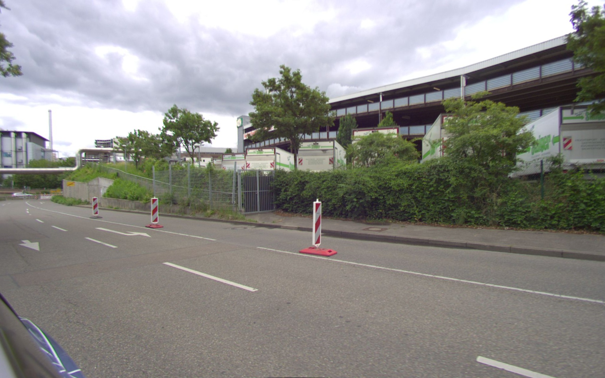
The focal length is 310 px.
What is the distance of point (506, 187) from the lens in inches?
442

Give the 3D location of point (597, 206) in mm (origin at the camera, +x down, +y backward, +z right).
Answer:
(509, -9022, 8595)

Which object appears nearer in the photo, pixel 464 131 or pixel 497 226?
pixel 497 226

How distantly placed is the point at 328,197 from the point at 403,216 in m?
3.61

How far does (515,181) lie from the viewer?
441 inches

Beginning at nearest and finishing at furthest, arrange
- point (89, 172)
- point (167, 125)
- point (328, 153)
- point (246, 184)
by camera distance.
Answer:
point (246, 184) → point (328, 153) → point (167, 125) → point (89, 172)

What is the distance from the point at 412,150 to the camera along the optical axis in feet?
46.1

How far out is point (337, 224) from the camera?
1209cm

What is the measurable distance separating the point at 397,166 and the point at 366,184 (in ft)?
4.72

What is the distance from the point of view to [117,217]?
61.6ft

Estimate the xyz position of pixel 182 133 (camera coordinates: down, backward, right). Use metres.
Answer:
(-5.20, -30.74, -11.26)

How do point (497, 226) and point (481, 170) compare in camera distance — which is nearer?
point (497, 226)

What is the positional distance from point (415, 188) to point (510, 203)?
313 cm

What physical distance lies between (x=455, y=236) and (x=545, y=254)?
2117 millimetres

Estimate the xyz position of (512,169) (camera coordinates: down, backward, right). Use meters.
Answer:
(-0.65, -11.22, 7.66)

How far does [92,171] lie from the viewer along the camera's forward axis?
46210 mm

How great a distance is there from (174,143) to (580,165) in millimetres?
28483

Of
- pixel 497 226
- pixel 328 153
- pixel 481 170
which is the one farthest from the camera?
pixel 328 153

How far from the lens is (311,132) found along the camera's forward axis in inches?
685

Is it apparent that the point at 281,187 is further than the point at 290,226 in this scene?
Yes

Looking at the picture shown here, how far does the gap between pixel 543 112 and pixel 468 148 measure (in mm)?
3747

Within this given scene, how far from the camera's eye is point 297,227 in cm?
1238

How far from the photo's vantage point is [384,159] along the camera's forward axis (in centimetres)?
1501
